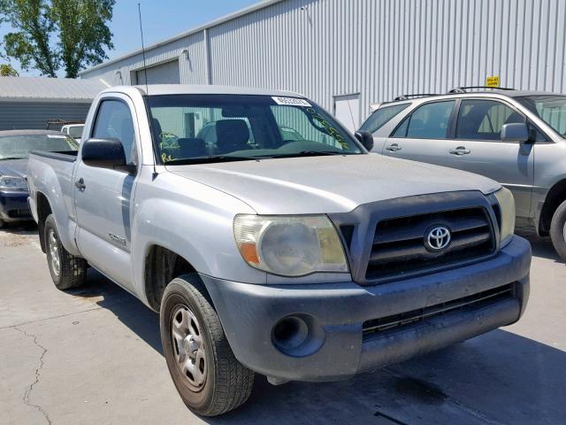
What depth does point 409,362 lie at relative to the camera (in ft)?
11.6

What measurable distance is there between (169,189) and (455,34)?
34.8 feet

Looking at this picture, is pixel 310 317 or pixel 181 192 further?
pixel 181 192

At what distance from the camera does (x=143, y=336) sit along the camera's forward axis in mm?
4117

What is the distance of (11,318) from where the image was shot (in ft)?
15.2

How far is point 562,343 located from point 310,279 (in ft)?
7.66

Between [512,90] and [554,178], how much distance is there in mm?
1682

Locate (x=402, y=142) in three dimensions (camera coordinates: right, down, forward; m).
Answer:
(1.62, -0.95, 7.28)

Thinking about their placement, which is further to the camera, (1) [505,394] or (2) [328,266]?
(1) [505,394]

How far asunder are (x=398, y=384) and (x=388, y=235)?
119 cm

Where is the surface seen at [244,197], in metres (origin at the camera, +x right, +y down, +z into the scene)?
(-0.18, -0.07, 2.57)

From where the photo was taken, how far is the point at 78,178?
429 cm

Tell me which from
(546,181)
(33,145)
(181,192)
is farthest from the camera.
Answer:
(33,145)

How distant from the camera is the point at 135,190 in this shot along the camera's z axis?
3.31m

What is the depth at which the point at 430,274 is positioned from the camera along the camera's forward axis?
259cm

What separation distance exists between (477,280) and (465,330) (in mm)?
257

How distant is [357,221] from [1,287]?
4640 mm

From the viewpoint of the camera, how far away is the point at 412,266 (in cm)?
260

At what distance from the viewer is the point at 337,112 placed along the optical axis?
615 inches

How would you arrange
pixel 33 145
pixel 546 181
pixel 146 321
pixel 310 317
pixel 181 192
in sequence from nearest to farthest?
pixel 310 317, pixel 181 192, pixel 146 321, pixel 546 181, pixel 33 145

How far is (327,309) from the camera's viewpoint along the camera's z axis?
233 cm

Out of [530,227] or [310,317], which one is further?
[530,227]

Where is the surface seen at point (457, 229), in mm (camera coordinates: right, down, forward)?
(876, 87, 2707)
